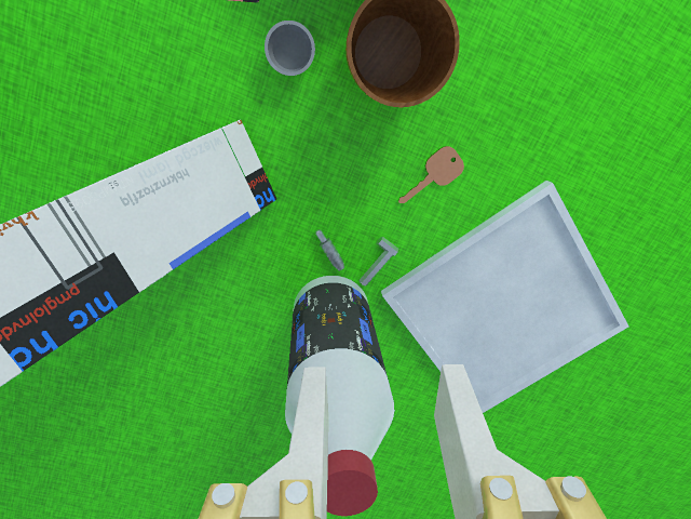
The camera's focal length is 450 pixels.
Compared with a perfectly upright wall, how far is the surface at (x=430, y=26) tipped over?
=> 9°
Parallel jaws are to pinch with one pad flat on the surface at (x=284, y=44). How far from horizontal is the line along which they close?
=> 90°
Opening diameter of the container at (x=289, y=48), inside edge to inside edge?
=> 3 centimeters
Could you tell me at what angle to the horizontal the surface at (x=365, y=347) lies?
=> 90°
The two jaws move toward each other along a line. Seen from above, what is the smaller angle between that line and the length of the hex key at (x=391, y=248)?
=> 50°
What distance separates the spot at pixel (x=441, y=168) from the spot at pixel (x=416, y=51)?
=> 9 centimeters
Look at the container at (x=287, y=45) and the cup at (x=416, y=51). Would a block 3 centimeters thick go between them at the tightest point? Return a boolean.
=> false
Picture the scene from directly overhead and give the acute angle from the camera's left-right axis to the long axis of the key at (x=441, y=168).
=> 39°
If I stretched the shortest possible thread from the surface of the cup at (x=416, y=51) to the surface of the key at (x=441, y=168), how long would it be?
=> 5 centimeters
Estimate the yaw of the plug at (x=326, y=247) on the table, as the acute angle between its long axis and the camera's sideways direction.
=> 60°
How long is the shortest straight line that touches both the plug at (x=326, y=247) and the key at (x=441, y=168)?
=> 6 centimeters
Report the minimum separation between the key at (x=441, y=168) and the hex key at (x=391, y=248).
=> 3 centimeters
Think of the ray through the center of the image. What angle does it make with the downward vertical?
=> 22°
